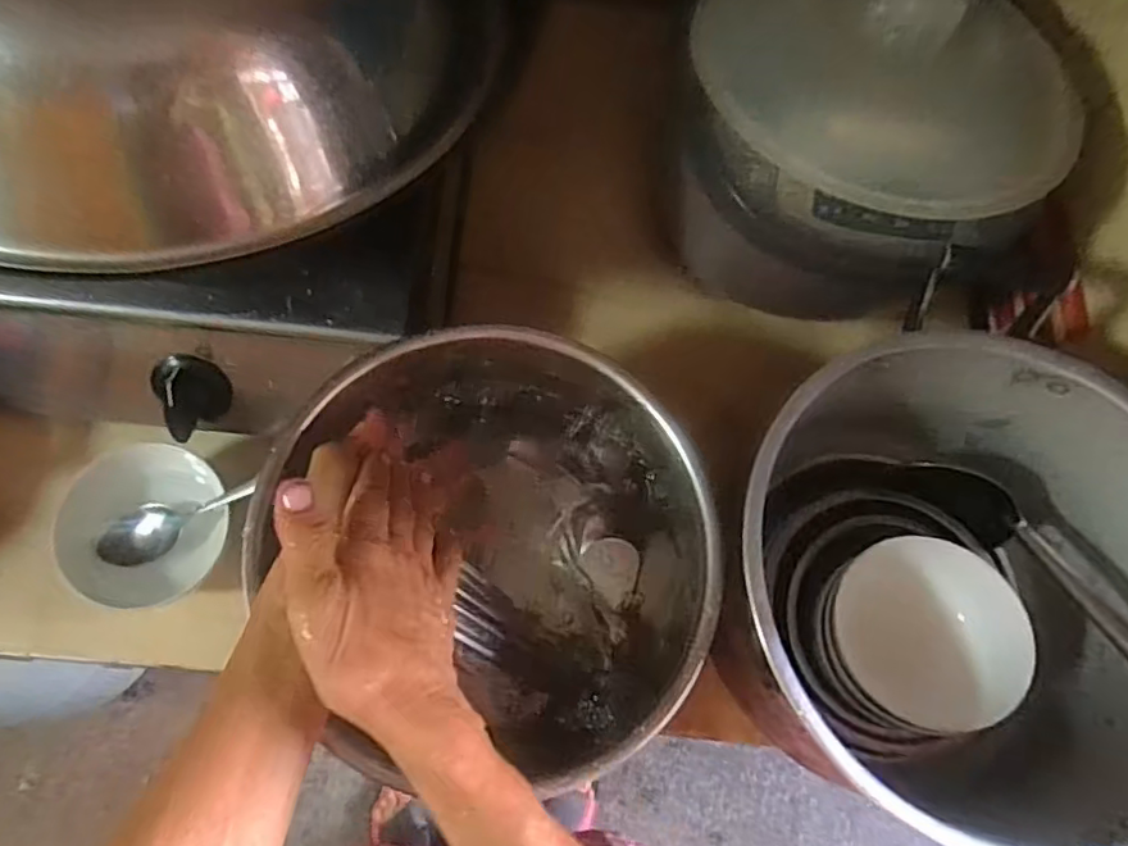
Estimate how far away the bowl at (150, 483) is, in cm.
51.0
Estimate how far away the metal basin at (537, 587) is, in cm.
44.8
